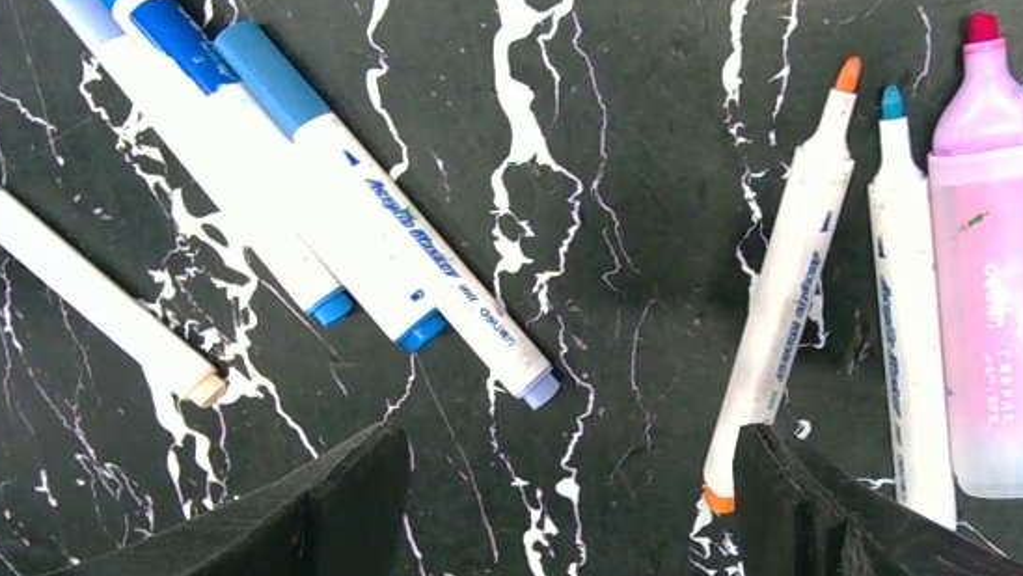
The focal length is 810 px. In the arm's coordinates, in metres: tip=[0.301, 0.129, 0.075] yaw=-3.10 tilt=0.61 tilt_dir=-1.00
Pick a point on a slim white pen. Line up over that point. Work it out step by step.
Slim white pen: pixel (166, 356)
Where the gripper would land: (657, 331)
Gap right in the image ≈ -0.153 m
Gap up in the image ≈ -0.023 m
Image right, in the arm's axes = (cos(yaw), sin(yaw)) = (cos(-3.10), sin(-3.10)) = (-0.999, -0.042)
Image up, in the arm's axes = (-sin(yaw), cos(yaw)) = (0.042, -0.999)
Move = gap right × image right + gap up × image up = -0.153 × (-0.999, -0.042) + (-0.023) × (0.042, -0.999) = (0.152, 0.029) m
New position = tip + move = (0.301, 0.129) + (0.152, 0.029) = (0.453, 0.158) m
Length of the move = √(0.152² + 0.029²) = 0.155 m
Lined up before the move (within 0.02 m)? 0.155 ≥ 0.02, so no
